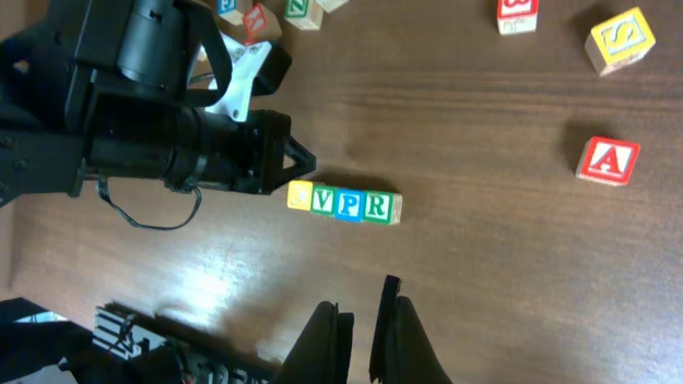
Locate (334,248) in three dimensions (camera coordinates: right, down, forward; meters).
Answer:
(-0.007, 0.063, 0.401)

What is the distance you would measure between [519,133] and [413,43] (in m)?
0.141

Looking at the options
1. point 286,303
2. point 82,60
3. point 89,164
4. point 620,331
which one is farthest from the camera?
point 286,303

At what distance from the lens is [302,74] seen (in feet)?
1.395

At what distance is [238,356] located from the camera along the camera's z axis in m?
0.463

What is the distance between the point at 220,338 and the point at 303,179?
25.1 centimetres

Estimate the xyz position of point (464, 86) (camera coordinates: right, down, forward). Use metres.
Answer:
(0.119, -0.102, 0.341)

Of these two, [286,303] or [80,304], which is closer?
[286,303]

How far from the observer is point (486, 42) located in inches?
13.09

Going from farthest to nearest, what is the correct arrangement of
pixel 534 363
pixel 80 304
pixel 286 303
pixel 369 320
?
1. pixel 80 304
2. pixel 286 303
3. pixel 369 320
4. pixel 534 363

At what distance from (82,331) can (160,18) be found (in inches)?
27.76

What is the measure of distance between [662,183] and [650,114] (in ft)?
0.182

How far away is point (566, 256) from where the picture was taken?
0.300m

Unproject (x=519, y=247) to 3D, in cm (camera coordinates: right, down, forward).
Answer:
(16.0, 4.9, 31.7)

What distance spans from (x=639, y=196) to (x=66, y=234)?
85.0cm

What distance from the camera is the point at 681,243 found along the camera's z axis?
26.8 cm

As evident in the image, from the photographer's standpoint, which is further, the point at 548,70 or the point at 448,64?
the point at 448,64

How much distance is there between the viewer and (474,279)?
33.3cm

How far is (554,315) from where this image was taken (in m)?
0.304

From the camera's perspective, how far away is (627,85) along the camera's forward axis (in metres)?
0.283

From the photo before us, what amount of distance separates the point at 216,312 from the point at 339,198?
0.259 m

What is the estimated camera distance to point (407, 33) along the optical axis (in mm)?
368

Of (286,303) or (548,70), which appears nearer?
(548,70)
